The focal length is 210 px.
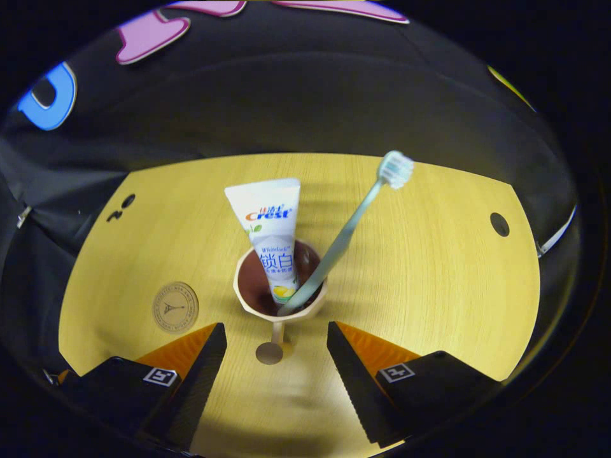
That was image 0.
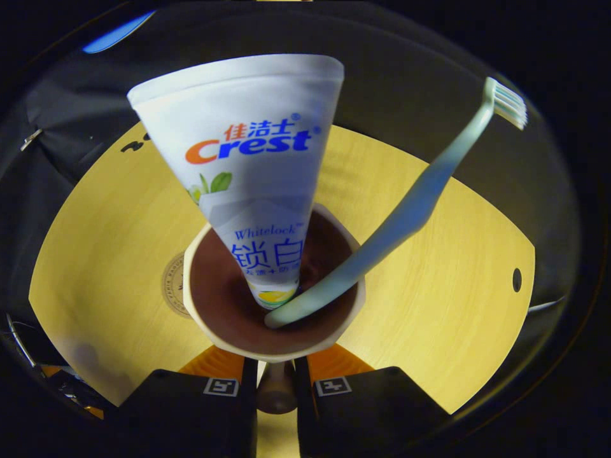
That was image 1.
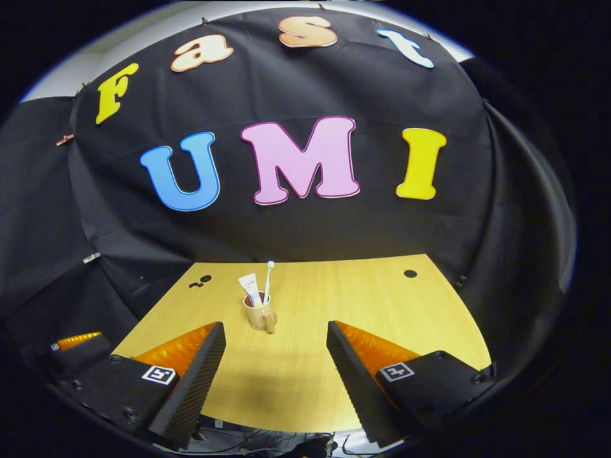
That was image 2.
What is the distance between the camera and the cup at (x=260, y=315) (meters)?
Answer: Roughly 0.501 meters
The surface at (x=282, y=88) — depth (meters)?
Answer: Roughly 0.479 meters
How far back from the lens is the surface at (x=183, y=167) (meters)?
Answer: Roughly 0.585 meters
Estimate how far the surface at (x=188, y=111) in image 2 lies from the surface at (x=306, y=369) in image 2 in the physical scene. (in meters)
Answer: Roughly 0.921 meters
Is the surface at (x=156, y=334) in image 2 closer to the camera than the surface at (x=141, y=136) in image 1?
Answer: Nope
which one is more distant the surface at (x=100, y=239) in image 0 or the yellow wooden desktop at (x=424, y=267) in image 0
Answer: The surface at (x=100, y=239) in image 0
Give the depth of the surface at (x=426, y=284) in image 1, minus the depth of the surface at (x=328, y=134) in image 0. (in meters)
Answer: -0.101 meters
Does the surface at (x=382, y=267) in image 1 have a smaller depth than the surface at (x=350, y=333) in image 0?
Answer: Nope
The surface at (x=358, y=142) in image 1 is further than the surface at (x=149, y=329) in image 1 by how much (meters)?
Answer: Roughly 0.152 meters
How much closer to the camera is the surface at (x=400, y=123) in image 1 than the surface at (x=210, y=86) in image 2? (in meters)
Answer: 0.194 meters
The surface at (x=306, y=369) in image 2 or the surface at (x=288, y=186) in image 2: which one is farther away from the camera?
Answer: The surface at (x=288, y=186) in image 2
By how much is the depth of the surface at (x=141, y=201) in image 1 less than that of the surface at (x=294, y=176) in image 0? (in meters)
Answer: 0.113 meters
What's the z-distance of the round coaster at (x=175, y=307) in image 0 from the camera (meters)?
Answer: Roughly 0.232 meters
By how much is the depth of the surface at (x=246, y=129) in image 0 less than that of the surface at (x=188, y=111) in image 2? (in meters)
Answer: 0.170 meters
